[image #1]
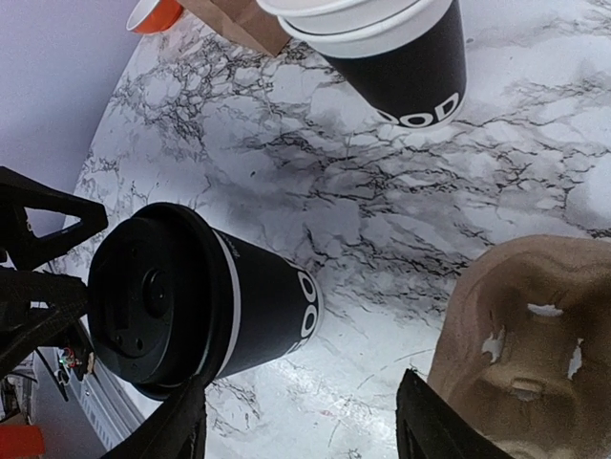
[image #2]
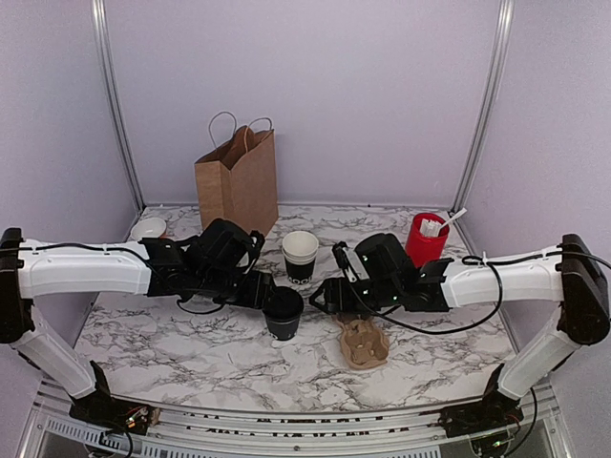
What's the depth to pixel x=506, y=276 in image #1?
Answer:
Approx. 12.7 cm
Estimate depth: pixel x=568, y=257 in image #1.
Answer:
Approx. 10.4 cm
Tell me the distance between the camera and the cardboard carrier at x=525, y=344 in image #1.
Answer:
Approx. 13.7 cm
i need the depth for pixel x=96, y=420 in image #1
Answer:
Approx. 34.6 cm
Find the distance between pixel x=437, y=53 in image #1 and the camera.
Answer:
Approx. 12.3 cm
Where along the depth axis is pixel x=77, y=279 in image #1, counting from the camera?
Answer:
Approx. 11.1 cm
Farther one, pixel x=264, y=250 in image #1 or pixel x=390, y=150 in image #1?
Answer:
Pixel x=390, y=150 in image #1
